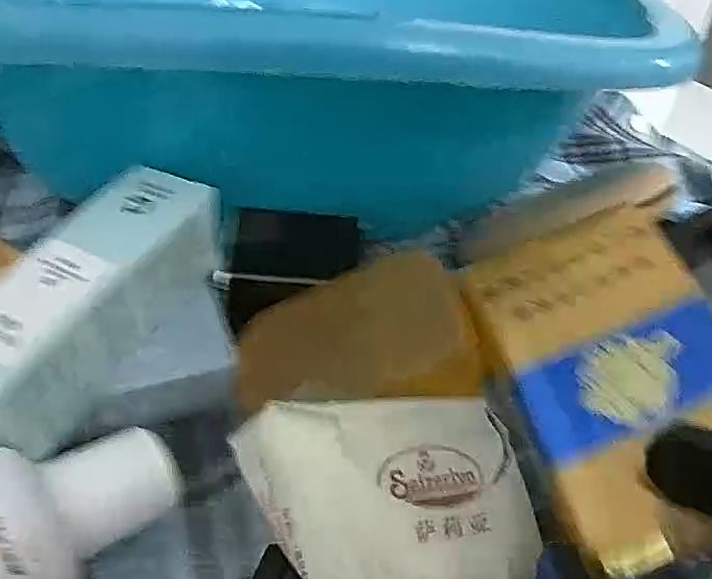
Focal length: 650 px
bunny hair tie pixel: no bunny hair tie in view
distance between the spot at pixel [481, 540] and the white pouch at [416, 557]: 1.4 centimeters
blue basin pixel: [280, 34]
